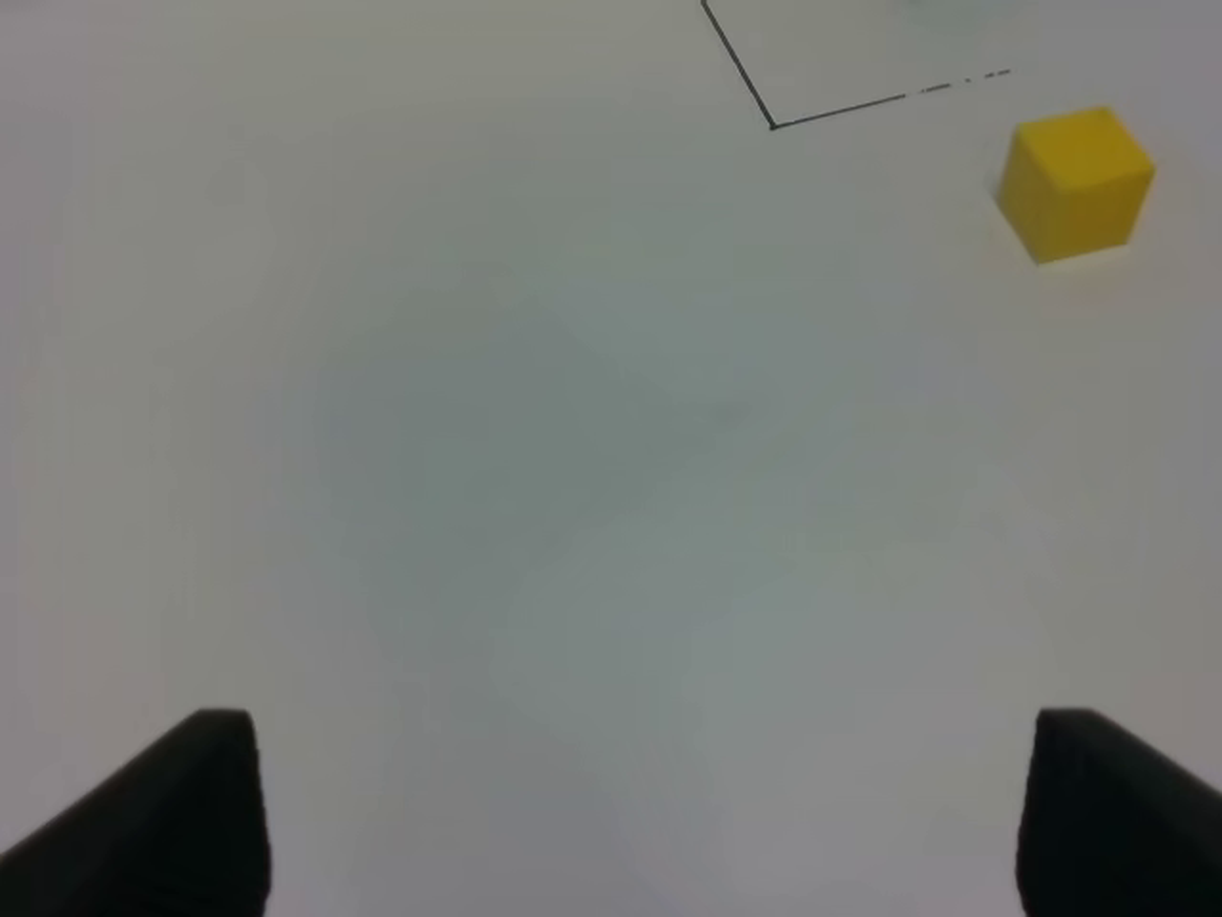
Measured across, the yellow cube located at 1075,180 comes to 50 mm.
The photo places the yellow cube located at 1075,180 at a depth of 361 mm.
